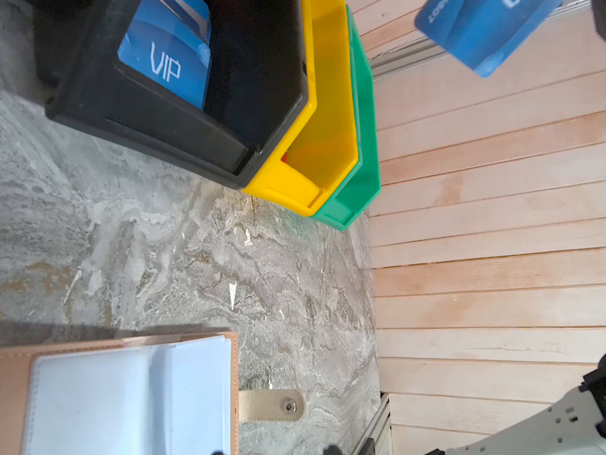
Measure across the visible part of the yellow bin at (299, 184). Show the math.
Actual span ≈ 18.9 cm
Edges: (292, 210), (344, 2)
Span in the image = sqrt((344 - 292)^2 + (210 - 2)^2) = 214 px
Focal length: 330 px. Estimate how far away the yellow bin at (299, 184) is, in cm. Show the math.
Distance from the camera = focal length * actual span / span in the image = 330 * 18.9 / 214 = 29.1 cm
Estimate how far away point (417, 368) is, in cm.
77.6
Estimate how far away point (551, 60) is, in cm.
66.7
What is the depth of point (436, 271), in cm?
76.1
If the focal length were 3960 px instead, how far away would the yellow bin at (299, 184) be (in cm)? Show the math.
Distance from the camera = focal length * actual span / span in the image = 3960 * 18.9 / 214 = 349.7 cm
